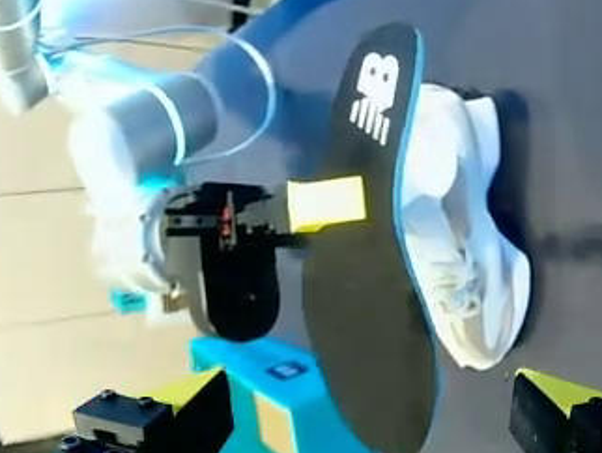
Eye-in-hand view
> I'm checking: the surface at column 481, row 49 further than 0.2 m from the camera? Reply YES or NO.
YES
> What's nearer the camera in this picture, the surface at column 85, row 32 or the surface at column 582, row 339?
the surface at column 582, row 339
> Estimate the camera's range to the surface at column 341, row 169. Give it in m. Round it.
0.22 m
